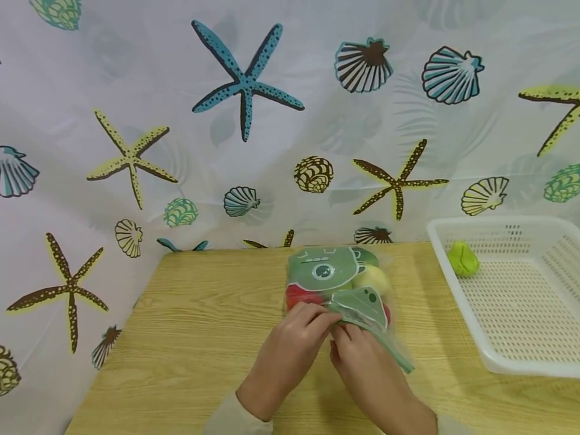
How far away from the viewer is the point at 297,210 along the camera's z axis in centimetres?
71.3

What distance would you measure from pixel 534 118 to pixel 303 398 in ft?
2.157

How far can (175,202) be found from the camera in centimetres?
69.8

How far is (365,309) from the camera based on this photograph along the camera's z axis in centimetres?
51.7

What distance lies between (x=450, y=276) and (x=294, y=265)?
0.293 metres

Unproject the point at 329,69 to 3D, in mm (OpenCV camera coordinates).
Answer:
(62, -258, 478)

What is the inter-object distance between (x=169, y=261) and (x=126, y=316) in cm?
18.3

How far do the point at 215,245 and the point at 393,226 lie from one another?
0.455 metres

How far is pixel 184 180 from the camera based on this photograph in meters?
0.664

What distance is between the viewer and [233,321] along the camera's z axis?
0.615 m

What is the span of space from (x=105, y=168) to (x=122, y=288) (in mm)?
292

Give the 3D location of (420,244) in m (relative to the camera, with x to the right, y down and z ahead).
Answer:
(0.311, 0.071, 0.742)

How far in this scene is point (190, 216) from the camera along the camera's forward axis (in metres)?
0.732

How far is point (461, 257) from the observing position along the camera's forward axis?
616 mm

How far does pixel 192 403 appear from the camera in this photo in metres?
0.492

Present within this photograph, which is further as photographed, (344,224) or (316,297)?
(344,224)

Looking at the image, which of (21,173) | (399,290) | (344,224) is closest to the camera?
(21,173)

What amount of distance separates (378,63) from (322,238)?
1.451 feet

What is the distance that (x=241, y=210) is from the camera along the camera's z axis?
68.8cm

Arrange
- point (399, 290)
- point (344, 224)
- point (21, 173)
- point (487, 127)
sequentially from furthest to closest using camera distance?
point (344, 224), point (399, 290), point (487, 127), point (21, 173)

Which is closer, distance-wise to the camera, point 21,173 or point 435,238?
point 21,173

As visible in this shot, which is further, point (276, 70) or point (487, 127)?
point (487, 127)

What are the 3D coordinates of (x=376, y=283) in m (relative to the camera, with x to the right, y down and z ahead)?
(0.167, 0.141, 0.592)
